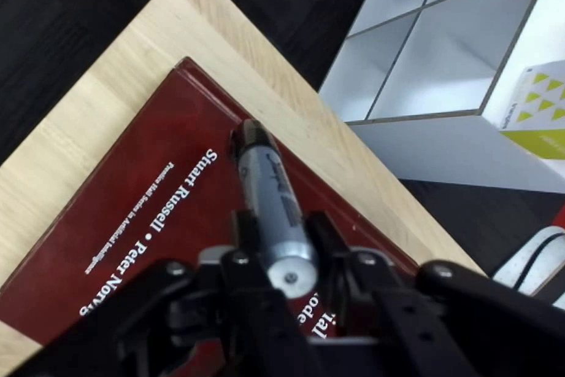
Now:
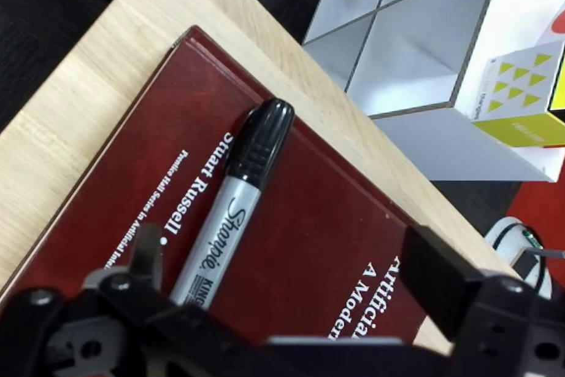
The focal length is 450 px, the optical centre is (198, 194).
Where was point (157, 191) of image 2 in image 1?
[146, 195]
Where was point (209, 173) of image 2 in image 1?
[191, 182]
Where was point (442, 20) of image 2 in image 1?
[484, 24]
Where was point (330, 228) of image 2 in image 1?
hidden
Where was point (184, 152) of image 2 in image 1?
[171, 164]
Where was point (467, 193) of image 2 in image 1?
[509, 198]
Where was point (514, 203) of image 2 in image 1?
[561, 213]
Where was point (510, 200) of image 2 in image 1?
[557, 209]
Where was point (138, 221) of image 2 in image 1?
[128, 219]
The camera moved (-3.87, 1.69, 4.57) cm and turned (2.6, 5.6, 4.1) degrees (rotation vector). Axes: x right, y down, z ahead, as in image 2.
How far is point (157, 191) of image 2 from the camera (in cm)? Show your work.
Same point in image 1: (146, 195)
Lens distortion: small
With the camera's turn undone = (146, 195) rotated by (-2.6, -5.6, -4.1) degrees = (102, 221)
Shift in x = 102 - 157 = -55 px
Pixels from centre = 102 - 198 = -96 px
Depth = (focal length * move right - pixels from centre * move ahead) / shift = (450 * (-3.87) - (-96) * 4.57) / (-55) = (-1741.5 - (-438.72)) / (-55) = -1302.78 / (-55) = 23.7 cm
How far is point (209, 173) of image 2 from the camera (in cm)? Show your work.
Same point in image 1: (191, 182)
Lens distortion: small
With the camera's turn undone = (191, 182) rotated by (-2.6, -5.6, -4.1) degrees = (147, 205)
Shift in x = 147 - 209 = -62 px
Pixels from centre = 147 - 198 = -51 px
Depth = (focal length * move right - pixels from centre * move ahead) / shift = (450 * (-3.87) - (-51) * 4.57) / (-62) = (-1741.5 - (-233.07)) / (-62) = -1508.43 / (-62) = 24.3 cm
